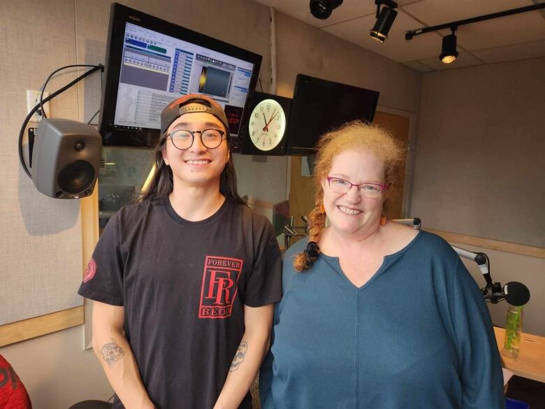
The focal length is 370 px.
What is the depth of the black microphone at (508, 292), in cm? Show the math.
Edge pixels: (482, 293), (530, 293)
Real size parallel to the image plane ≈ 21.1 cm
Size in the image = 530 − 482 = 48 px
Distance from the camera = focal length × real size ÷ size in the image = 370 × 21.1 ÷ 48 = 162.6 cm
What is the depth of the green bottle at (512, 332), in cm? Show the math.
Edge pixels: (516, 306), (510, 357)
Real size parallel to the image plane ≈ 25.3 cm
Size in the image = √((516 − 510)² + (357 − 306)²) = 51 px
Distance from the camera = focal length × real size ÷ size in the image = 370 × 25.3 ÷ 51 = 183.5 cm
